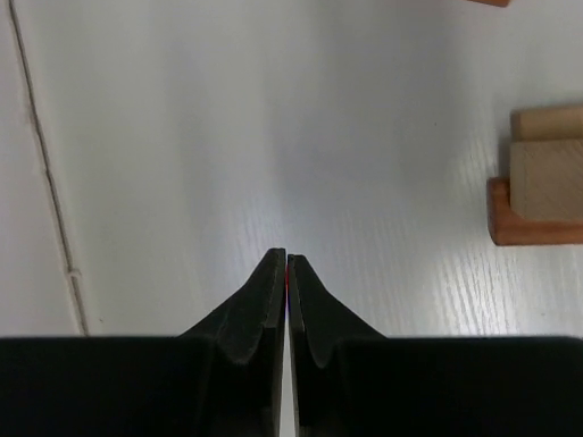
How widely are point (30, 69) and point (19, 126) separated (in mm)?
36

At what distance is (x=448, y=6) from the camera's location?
7.98 inches

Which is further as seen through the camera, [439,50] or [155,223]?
[155,223]

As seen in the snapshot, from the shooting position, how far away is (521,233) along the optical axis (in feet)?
0.65

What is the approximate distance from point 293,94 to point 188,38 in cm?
6.8

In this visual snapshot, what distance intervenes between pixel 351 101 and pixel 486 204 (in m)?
0.08

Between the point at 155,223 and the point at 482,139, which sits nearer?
the point at 482,139

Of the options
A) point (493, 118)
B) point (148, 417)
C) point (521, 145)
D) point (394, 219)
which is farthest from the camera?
point (394, 219)

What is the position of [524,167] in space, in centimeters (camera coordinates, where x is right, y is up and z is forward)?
(8.8, 1.9, 16.7)

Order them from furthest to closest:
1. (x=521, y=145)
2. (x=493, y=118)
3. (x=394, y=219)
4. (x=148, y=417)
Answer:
1. (x=394, y=219)
2. (x=493, y=118)
3. (x=521, y=145)
4. (x=148, y=417)

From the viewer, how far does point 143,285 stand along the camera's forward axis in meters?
0.27

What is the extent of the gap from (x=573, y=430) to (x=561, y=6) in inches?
8.52

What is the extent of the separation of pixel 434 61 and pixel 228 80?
10.5 centimetres

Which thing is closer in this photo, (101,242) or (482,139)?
(482,139)

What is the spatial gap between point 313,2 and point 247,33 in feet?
0.12

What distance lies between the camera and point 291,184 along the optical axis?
23.7 cm

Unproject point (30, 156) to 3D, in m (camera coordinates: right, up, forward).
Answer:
(-0.163, 0.039, 0.276)

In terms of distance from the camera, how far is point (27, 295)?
0.964 feet

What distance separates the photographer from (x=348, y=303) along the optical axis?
0.24m

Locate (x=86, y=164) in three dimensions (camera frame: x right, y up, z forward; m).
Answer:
(-0.125, 0.033, 0.271)

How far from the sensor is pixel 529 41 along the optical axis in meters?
0.20

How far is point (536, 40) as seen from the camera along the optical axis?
0.20 meters

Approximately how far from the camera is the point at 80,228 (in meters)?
0.28
